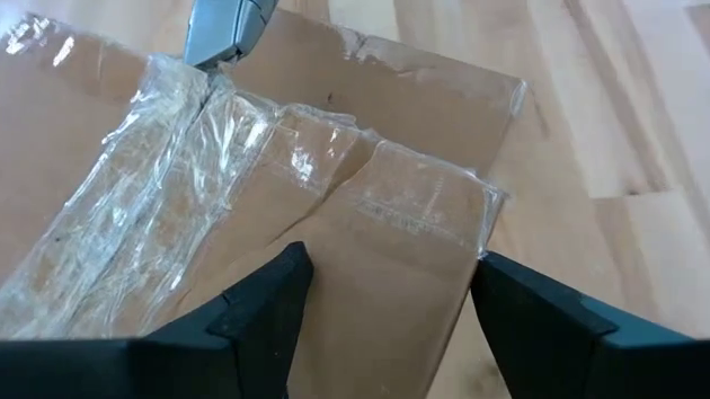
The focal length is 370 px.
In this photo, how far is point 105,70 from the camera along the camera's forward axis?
0.141 m

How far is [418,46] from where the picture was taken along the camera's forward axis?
223mm

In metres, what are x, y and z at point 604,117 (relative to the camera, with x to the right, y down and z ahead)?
(0.129, -0.042, 0.187)

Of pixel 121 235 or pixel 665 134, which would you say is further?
pixel 665 134

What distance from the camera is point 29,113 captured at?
0.147m

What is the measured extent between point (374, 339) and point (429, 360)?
1.6 cm

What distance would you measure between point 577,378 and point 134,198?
0.133m

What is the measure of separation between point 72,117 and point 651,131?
26.1 centimetres

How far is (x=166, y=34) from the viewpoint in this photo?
263 millimetres

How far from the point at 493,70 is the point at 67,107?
20.6 centimetres

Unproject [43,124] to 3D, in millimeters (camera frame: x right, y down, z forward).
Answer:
(-123, -30, 143)

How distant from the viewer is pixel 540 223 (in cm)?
17.3

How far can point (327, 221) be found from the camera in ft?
0.362

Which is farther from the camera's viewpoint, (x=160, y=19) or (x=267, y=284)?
(x=160, y=19)

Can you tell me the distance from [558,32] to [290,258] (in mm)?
210

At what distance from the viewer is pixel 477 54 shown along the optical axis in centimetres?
21.4

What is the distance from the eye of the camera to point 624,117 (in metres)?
0.185

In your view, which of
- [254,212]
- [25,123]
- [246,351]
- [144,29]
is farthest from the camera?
[144,29]

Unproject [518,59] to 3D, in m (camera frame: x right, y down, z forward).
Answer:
(0.094, -0.080, 0.208)

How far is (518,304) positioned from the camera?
3.09 inches

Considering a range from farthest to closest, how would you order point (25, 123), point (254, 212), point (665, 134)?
1. point (665, 134)
2. point (25, 123)
3. point (254, 212)

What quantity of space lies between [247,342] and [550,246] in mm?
153

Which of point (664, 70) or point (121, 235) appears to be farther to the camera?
point (664, 70)
